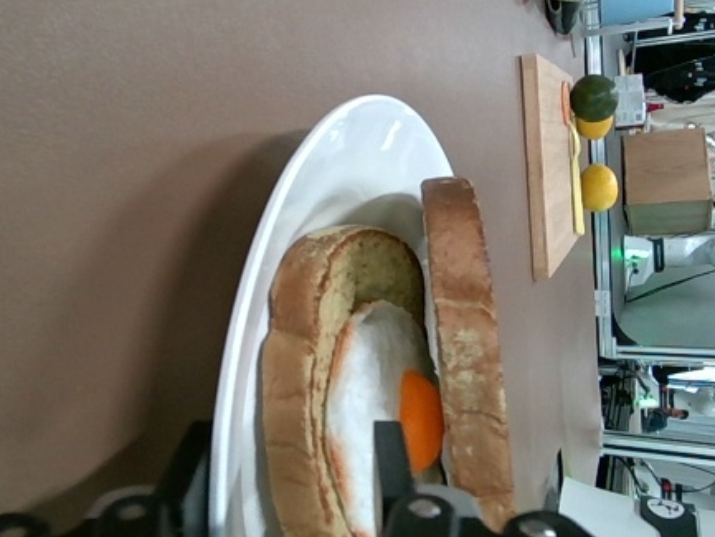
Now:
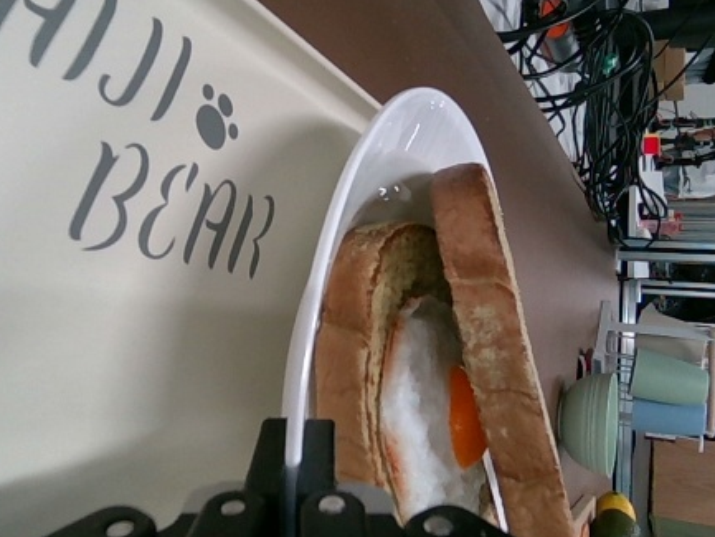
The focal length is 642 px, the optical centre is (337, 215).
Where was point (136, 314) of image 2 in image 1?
out of view
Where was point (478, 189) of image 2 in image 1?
moved
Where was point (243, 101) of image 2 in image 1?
out of view
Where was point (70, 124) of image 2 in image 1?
out of view
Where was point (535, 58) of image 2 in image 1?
out of view
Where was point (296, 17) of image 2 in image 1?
out of view
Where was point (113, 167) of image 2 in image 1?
out of view
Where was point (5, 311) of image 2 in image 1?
out of view
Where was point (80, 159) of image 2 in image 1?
out of view
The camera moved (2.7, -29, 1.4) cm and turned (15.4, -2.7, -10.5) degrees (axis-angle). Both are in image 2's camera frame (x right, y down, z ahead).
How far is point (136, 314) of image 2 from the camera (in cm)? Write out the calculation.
In image 1: out of view, so can't triangulate
Depth by eye ~ 17.1 cm
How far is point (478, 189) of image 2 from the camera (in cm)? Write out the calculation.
In image 1: it moved, so can't triangulate
Depth by eye ~ 20.9 cm
